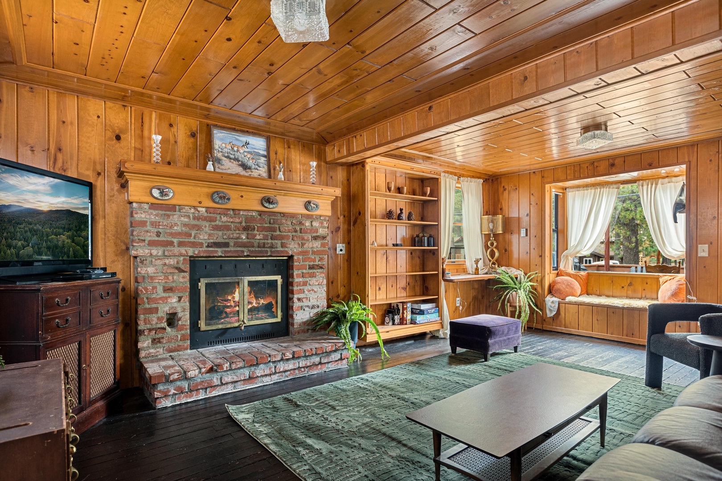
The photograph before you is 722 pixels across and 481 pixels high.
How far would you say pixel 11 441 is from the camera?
3.04 ft

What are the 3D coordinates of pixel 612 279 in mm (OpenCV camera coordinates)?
(3815, 586, 5828)

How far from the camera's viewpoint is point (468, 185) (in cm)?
606

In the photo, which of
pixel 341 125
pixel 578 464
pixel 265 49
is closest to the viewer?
pixel 578 464

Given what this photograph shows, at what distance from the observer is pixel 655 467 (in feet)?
4.02

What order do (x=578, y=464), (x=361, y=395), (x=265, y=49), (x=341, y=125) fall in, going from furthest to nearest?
1. (x=341, y=125)
2. (x=361, y=395)
3. (x=265, y=49)
4. (x=578, y=464)

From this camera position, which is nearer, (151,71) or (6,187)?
(6,187)

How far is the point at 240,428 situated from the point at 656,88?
391 cm

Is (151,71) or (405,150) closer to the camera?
(151,71)

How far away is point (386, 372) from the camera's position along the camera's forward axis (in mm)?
3736

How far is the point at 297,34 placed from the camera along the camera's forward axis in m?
1.70

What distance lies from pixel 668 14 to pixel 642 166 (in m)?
3.39

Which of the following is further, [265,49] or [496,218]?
[496,218]

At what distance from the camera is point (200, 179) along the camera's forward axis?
11.6 feet

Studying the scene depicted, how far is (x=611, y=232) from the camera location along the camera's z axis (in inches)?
239

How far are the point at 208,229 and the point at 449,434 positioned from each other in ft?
9.23

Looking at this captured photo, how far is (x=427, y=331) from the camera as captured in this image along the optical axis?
17.2 feet

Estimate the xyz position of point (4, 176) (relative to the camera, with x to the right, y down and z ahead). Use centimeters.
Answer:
(-219, -39, 236)

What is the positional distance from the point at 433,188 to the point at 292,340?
117 inches

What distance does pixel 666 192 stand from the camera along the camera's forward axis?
17.3ft

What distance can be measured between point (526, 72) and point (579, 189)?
13.5ft

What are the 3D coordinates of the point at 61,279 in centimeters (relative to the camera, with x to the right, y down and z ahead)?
(-198, 26, 254)

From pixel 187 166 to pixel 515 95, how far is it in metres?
2.95
